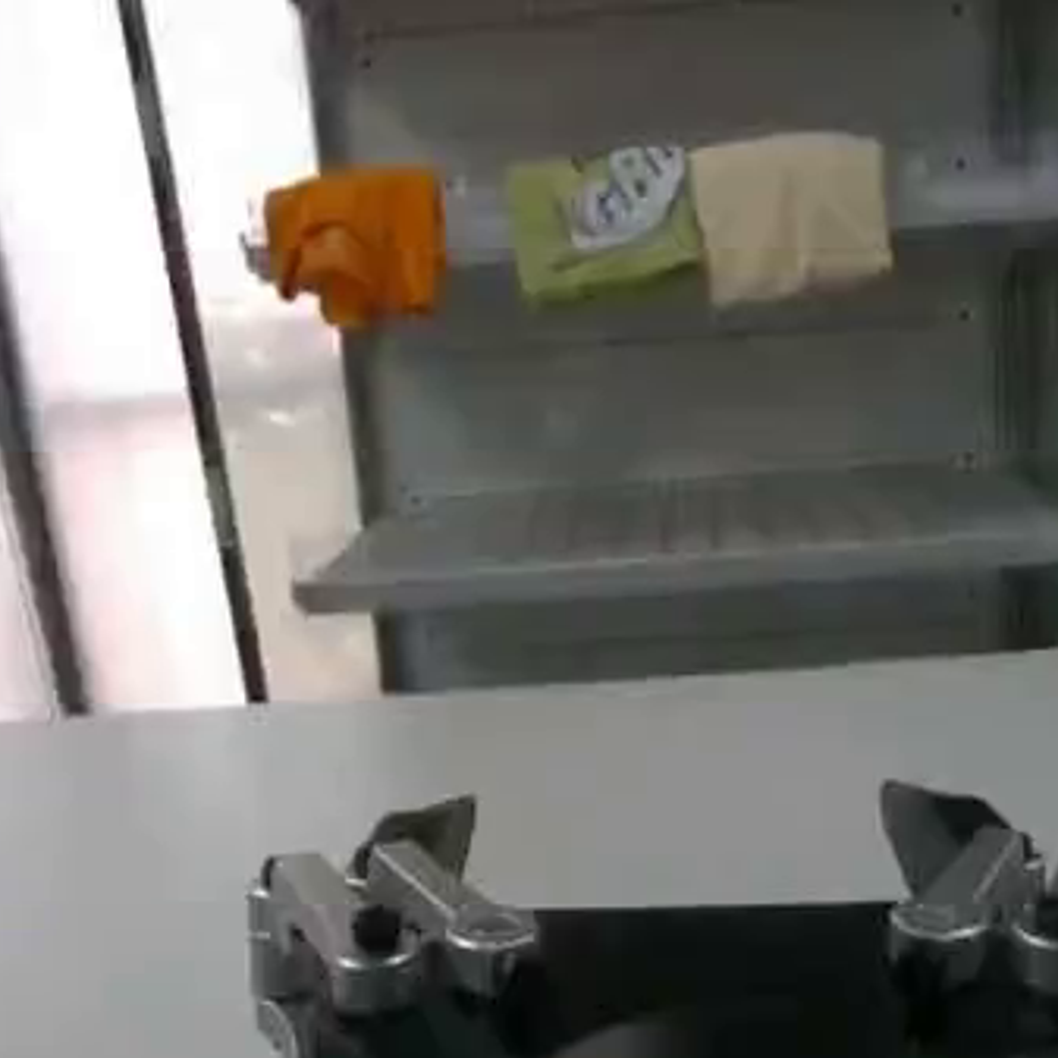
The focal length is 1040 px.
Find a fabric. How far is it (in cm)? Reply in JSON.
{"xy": [601, 215], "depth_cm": 105.7}
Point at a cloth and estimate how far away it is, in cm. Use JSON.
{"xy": [789, 189], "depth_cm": 104.8}
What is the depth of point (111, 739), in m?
0.590
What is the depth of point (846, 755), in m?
0.500
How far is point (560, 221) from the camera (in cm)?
106.0
